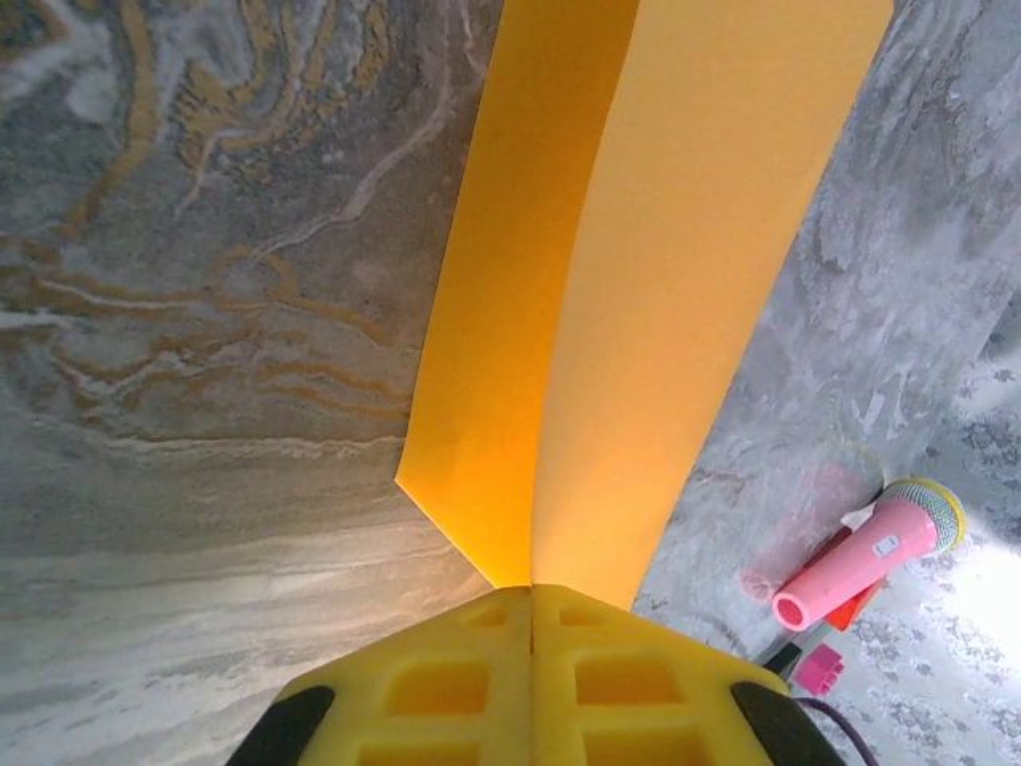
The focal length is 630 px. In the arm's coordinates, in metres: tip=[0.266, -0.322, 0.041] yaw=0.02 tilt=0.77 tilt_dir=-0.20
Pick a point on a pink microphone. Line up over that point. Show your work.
Pink microphone: pixel (870, 551)
Going straight down, the gripper lands at: (468, 565)
Error right in the image ≈ 0.278 m
Error up in the image ≈ -0.209 m, after correcting for the viewing angle (in raw pixels, the point is above the landing spot)
Image right, in the arm's axes = (cos(yaw), sin(yaw)) = (cos(0.02), sin(0.02)) = (1.000, 0.020)
Image up, in the arm's axes = (-sin(yaw), cos(yaw)) = (-0.020, 1.000)
Move = error right × image right + error up × image up = 0.278 × (1.000, 0.020) + (-0.209) × (-0.020, 1.000) = (0.282, -0.203) m
New position = tip + move = (0.266, -0.322) + (0.282, -0.203) = (0.548, -0.525) m
Distance to move = √(0.282² + (-0.203)²) = 0.347 m
Lined up before moving (within 0.02 m)? 0.347 ≥ 0.02, so no
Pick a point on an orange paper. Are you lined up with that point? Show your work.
Orange paper: pixel (638, 319)
Going straight down, the gripper lands at: (468, 565)
Error right in the image ≈ 0.039 m
Error up in the image ≈ 0.030 m
Image right, in the arm's axes = (cos(yaw), sin(yaw)) = (cos(0.02), sin(0.02)) = (1.000, 0.020)
Image up, in the arm's axes = (-sin(yaw), cos(yaw)) = (-0.020, 1.000)
Move = error right × image right + error up × image up = 0.039 × (1.000, 0.020) + 0.030 × (-0.020, 1.000) = (0.038, 0.031) m
New position = tip + move = (0.266, -0.322) + (0.038, 0.031) = (0.304, -0.291) m
Distance to move = √(0.038² + 0.031²) = 0.049 m
Lined up (within 0.02 m)? 0.049 ≥ 0.02, so no
